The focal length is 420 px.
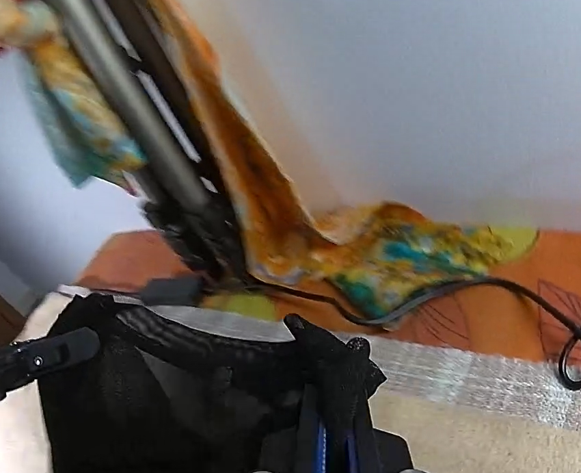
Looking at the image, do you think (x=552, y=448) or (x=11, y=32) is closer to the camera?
(x=552, y=448)

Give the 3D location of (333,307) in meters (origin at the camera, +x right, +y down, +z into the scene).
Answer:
(0.023, 0.039, 0.229)

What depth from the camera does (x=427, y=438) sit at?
0.496ft

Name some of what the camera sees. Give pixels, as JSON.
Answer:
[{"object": "garment", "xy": [160, 421]}]

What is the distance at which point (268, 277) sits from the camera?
0.257 meters

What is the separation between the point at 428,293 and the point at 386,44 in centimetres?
12.1

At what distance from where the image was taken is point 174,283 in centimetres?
31.9

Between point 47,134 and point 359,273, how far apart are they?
0.648 ft

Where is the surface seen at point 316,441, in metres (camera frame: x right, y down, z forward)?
(0.005, 0.045, 0.086)

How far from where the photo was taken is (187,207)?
0.237m

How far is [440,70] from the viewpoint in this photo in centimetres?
16.8

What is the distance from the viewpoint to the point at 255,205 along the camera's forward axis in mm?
233

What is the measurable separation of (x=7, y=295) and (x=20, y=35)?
157.7 centimetres

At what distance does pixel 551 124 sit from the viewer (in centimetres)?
15.4

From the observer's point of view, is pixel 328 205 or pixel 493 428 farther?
pixel 328 205

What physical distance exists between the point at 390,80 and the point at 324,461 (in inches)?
6.47

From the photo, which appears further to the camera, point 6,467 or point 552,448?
point 6,467

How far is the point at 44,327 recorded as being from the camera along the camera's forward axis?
15.57 inches
